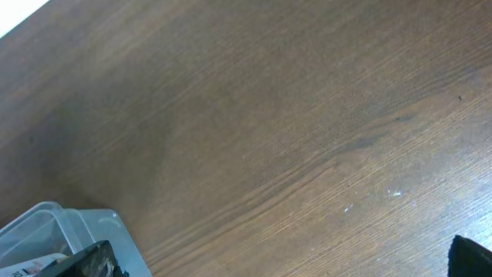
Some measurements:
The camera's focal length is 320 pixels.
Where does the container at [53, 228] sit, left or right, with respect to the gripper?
Left
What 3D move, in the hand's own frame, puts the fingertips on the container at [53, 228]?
Left by 0.225 m, then down by 0.146 m, then forward by 0.188 m
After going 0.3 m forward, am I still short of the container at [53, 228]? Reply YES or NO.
NO
